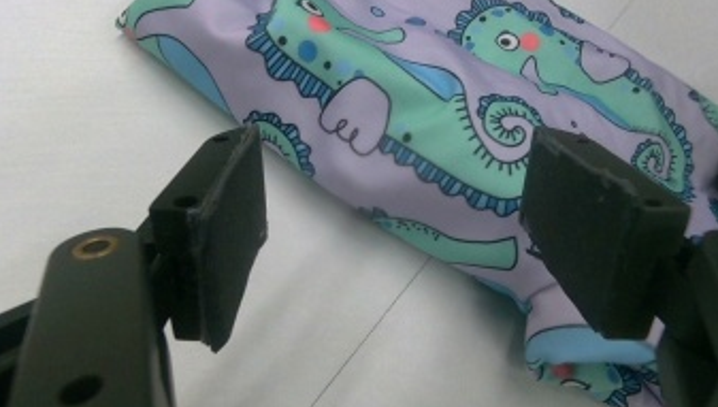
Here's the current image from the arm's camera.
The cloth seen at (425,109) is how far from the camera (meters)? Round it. Around 0.14 m.
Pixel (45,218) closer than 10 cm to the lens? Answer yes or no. No.
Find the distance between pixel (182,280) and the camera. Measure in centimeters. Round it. Roughly 8 cm from the viewpoint.
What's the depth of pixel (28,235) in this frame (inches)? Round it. The depth is 6 in.
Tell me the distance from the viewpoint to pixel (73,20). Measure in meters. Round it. Maybe 0.18 m.
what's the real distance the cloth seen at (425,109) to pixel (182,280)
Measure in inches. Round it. My estimate is 4 in.
